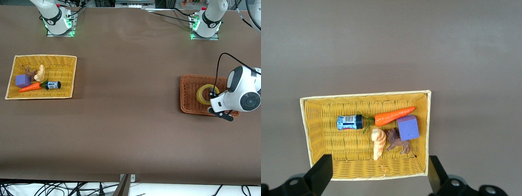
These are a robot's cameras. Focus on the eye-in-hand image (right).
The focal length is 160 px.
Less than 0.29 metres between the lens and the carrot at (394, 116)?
no
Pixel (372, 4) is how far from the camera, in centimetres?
Roughly 49 centimetres.
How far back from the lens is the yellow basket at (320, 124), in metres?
0.55 metres.
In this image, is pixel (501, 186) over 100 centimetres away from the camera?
no
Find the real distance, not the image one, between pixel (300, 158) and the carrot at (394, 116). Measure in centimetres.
37 centimetres
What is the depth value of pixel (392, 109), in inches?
Depth: 22 inches.
